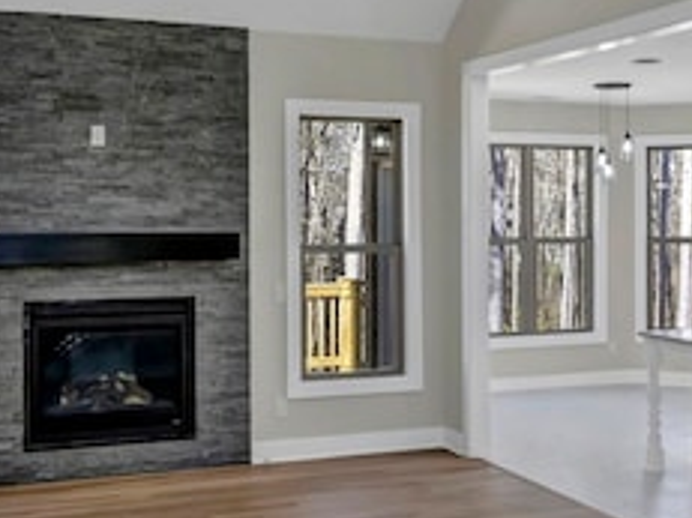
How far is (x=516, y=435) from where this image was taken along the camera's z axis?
776 cm

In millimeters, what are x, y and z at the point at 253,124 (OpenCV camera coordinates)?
(-562, -823, 6816)

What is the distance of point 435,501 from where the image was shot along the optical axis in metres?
5.98

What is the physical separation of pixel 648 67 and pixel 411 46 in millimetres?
1652

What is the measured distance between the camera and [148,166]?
6583mm

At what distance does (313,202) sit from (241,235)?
32.4 inches

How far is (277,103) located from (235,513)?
249 cm

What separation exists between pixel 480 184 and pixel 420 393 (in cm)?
142

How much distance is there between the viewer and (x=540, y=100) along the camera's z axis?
962cm

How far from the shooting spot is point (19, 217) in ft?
20.8

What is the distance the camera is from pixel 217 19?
6.66 meters

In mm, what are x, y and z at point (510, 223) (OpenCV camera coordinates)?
(1449, -325, 9897)

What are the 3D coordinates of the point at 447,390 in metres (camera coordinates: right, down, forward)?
(0.66, 0.84, 7.36)

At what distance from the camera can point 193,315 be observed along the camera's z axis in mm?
6730

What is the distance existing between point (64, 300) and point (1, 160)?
0.86m

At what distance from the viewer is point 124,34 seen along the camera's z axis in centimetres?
651

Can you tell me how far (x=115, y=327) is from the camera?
659 cm

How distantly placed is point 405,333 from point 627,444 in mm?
1634
